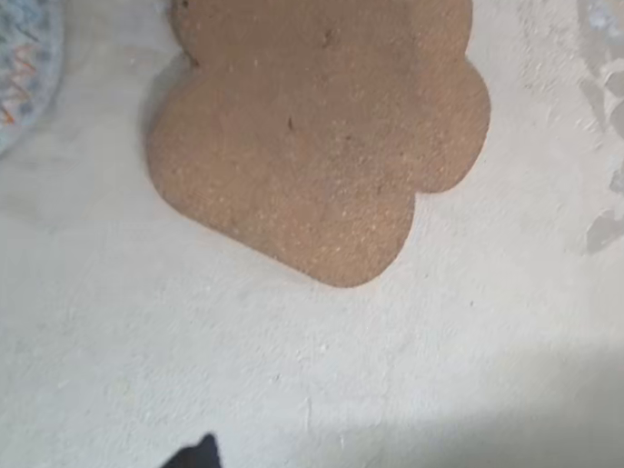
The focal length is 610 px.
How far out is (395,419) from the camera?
0.757 feet

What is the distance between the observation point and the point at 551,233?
24.2cm

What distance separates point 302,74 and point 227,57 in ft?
0.078

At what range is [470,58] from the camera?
9.03 inches

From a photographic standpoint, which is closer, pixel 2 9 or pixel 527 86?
pixel 2 9

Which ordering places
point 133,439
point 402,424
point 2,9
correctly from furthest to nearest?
point 402,424
point 133,439
point 2,9

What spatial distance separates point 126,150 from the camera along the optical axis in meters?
0.204

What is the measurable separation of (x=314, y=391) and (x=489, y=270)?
7.6 cm

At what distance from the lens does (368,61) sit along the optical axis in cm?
21.4

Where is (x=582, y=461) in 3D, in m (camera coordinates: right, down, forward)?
(0.114, 0.090, 0.253)

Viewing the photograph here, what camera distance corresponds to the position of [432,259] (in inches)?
9.09

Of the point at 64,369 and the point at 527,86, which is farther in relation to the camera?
the point at 527,86

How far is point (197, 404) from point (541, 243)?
5.37 inches

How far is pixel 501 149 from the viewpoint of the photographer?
0.771ft

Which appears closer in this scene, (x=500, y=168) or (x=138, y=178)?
(x=138, y=178)

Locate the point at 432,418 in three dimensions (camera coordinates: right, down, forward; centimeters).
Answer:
(4.6, 6.3, 23.4)

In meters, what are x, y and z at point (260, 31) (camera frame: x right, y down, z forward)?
(-0.016, -0.063, 0.205)

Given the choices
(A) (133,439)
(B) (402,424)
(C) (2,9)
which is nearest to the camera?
(C) (2,9)

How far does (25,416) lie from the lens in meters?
0.204

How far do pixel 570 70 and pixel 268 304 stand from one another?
0.495 feet

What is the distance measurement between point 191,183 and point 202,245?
20 mm

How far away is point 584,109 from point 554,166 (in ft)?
0.096

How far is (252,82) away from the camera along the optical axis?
0.675ft
